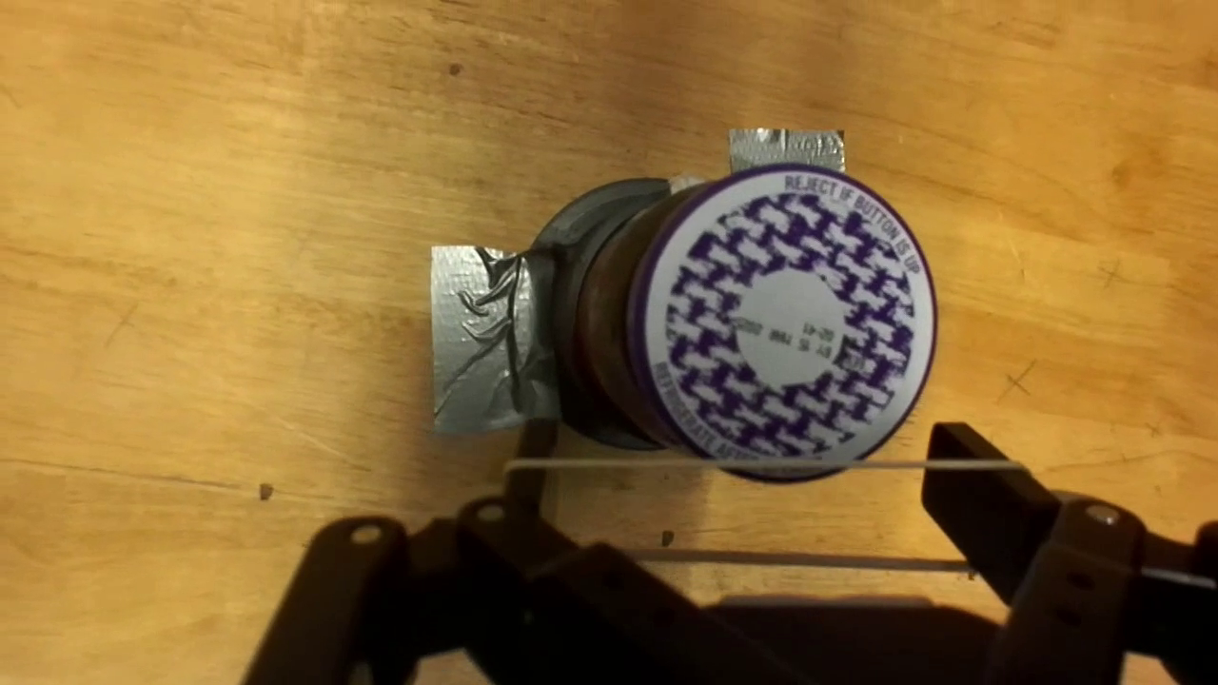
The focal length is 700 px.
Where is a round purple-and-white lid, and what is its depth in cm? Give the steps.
Pixel: (784, 317)
Edge pixels: (630, 310), (935, 314)
Size in pixels = sqrt((935 - 630)**2 + (314 - 310)**2) = 305 px
Actual size ~ 6.6 cm
Distance from the camera = focal length * actual size / size in pixels = 700 * 6.6 / 305 = 15.1 cm
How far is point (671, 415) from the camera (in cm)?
13.8
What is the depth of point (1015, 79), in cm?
29.7
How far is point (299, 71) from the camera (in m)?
0.248
